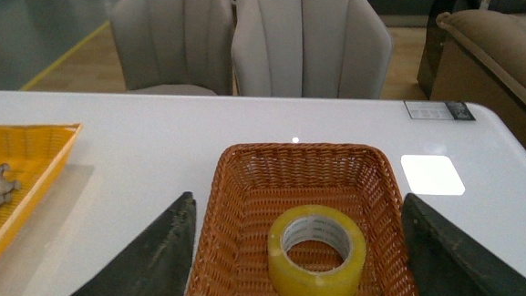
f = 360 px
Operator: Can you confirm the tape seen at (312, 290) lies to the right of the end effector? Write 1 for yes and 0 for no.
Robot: 1
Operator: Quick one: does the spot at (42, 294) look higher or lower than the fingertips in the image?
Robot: lower
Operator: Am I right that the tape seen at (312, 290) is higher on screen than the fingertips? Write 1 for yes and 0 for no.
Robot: 0
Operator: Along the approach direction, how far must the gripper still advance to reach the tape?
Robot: 16 cm
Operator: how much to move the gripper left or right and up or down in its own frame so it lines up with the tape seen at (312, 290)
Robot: right: 4 cm and down: 27 cm
